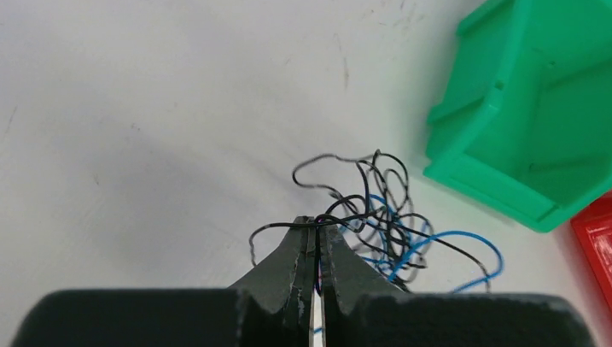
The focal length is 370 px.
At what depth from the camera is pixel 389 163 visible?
291mm

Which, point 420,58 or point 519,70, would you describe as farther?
point 519,70

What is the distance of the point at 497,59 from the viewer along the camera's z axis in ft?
0.78

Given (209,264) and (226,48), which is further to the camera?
(226,48)

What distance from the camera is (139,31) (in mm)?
252

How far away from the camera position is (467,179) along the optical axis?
269 mm

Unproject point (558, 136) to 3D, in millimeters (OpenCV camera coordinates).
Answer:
(214, -31, 301)

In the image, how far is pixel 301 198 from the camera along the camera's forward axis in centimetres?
26.6

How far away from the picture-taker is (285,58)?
0.908 feet

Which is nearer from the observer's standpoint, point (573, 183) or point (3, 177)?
point (3, 177)

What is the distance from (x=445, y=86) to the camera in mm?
313

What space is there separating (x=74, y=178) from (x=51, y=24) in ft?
0.33

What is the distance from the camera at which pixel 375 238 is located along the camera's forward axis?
0.909ft

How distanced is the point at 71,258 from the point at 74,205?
3.2 cm

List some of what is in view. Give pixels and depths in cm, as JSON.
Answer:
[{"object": "green bin", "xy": [544, 100], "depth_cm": 33.2}]

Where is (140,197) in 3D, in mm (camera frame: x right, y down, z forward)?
(-105, 16, 237)

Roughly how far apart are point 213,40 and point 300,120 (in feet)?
0.27

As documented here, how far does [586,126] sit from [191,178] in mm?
302
